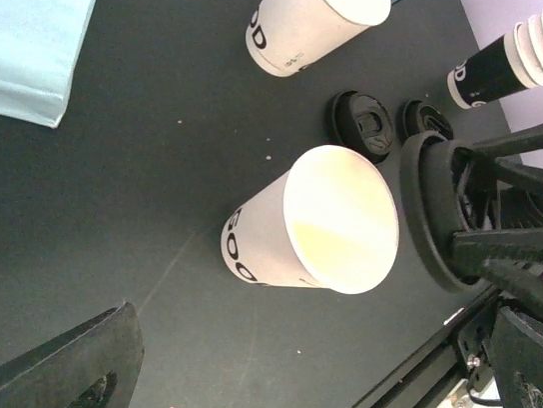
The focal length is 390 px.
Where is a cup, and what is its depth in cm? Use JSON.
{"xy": [318, 228], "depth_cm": 27.3}
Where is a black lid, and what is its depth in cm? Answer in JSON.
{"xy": [360, 123], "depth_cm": 39.9}
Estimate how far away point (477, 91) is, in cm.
54.3
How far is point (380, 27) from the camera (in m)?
0.502
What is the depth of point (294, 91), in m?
0.381
